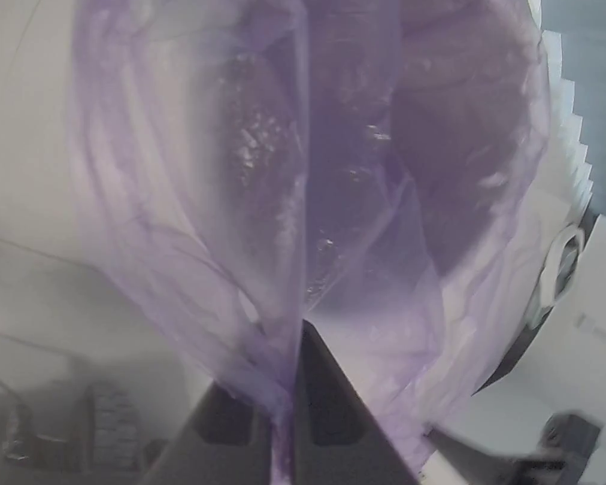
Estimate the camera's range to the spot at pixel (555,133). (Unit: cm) It's roughly 76.4 centimetres from the lens.
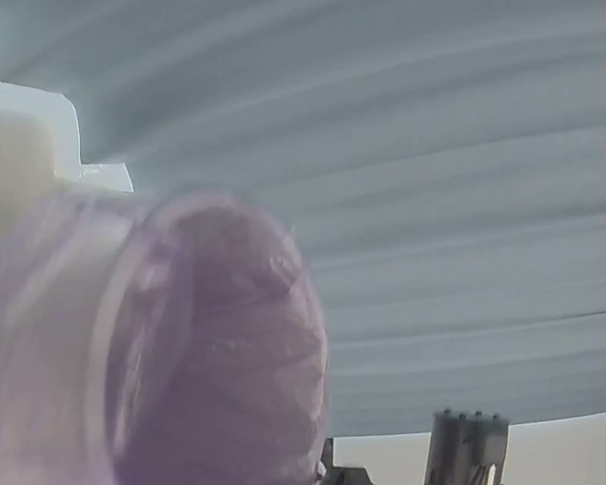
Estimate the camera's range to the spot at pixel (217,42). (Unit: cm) It's roughly 54.8 centimetres from the lens.
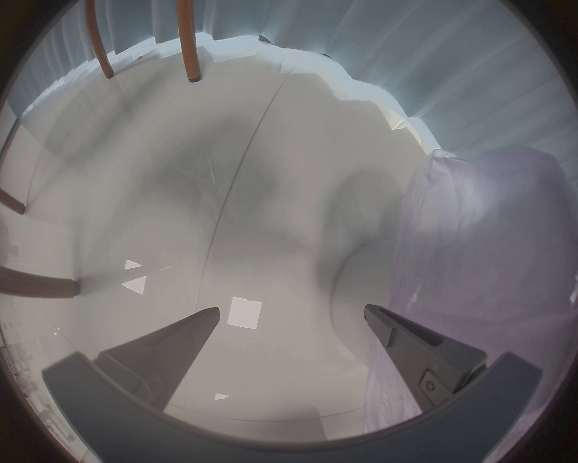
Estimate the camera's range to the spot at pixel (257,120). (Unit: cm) It's roughly 21.0 centimetres from the lens.
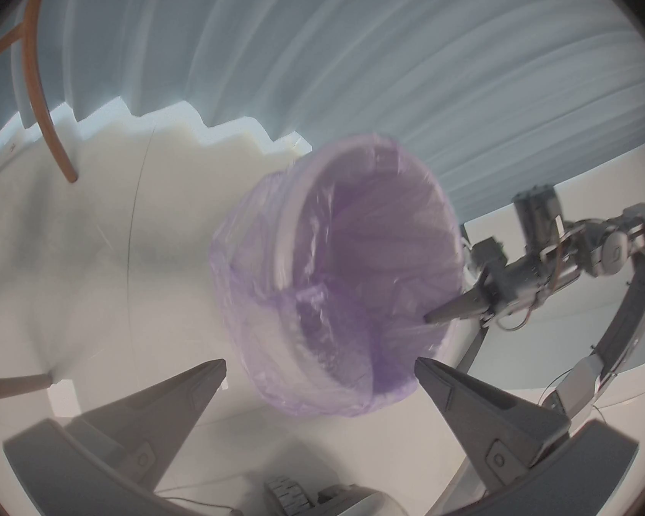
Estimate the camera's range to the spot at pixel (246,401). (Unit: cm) It's roughly 35.2 centimetres from the lens.
